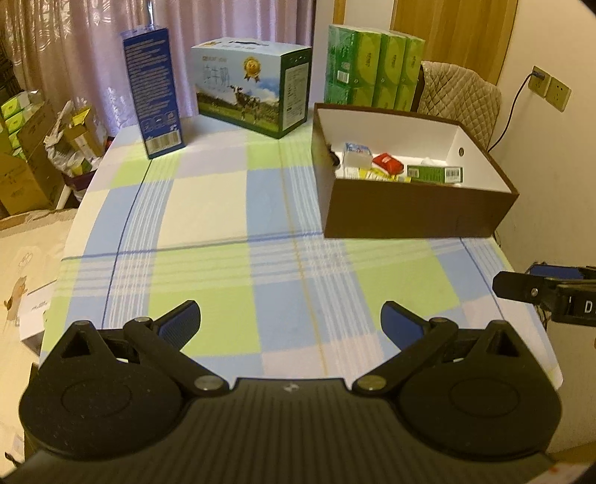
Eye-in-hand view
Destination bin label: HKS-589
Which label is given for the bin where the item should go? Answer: The destination bin label is HKS-589.
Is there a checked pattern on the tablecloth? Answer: Yes, the tablecloth has a checked pattern.
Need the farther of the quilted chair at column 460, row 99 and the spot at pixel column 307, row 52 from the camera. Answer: The quilted chair at column 460, row 99, it's more distant.
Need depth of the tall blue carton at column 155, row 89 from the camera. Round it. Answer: The tall blue carton at column 155, row 89 sits about 45 cm away.
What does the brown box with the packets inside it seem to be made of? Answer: Cardboard or thin board
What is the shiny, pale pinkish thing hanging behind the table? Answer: It is a curtain.
